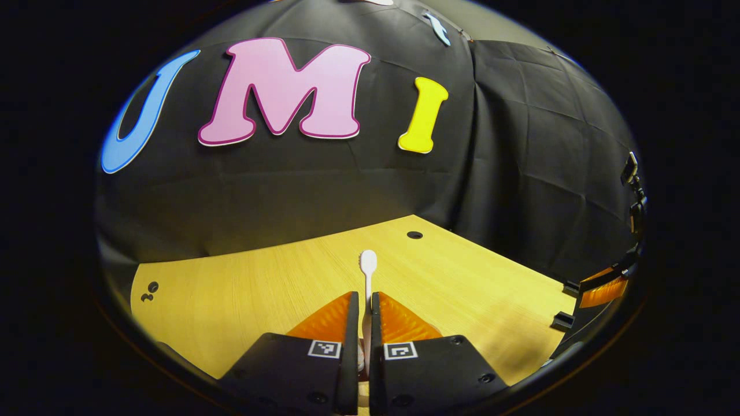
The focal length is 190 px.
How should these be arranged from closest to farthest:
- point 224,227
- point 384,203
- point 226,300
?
point 226,300 → point 224,227 → point 384,203

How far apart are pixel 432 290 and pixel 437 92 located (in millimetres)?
700

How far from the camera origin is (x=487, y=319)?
24.9 cm

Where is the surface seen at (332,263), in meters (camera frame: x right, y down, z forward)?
(-0.088, 0.136, 0.420)

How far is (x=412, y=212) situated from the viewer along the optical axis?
694mm

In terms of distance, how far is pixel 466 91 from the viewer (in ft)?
1.86

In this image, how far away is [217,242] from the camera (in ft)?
1.13

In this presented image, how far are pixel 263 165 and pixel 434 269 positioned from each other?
1.571 ft

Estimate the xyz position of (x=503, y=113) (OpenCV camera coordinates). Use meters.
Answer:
(0.638, -0.541, 0.581)

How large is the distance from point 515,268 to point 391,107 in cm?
63.1

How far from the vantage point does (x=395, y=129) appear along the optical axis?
1.596 feet

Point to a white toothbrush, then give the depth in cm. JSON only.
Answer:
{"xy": [368, 263], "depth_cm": 14.4}

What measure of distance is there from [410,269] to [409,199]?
312 millimetres

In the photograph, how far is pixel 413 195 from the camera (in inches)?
25.66

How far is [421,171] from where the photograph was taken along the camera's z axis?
0.62 meters

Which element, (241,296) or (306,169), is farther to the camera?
(306,169)

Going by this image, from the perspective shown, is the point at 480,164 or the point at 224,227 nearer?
the point at 224,227

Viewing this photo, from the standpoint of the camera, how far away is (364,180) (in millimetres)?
508
